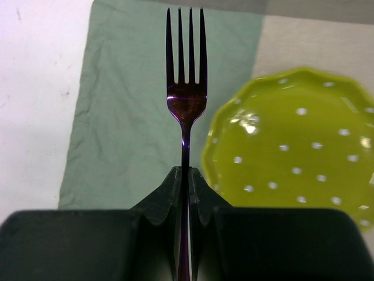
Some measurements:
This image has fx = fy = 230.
[INFO] distance between the plate located at 292,151 and the fork located at 186,100: 6.6 inches
[INFO] Distance (the point at 151,272, the point at 371,63): 11.4 inches
[INFO] the plate located at 292,151 depth beyond the fork located at 186,100: 4.5 inches
[INFO] d(the point at 92,152, the point at 319,61): 11.3 inches
[INFO] depth of the point at 319,61: 9.6 inches
[INFO] distance the point at 205,129 to the point at 233,58: 3.4 inches
[INFO] the point at 233,58 depth (from camera): 10.2 inches
[INFO] distance camera to the point at 205,129: 10.6 inches
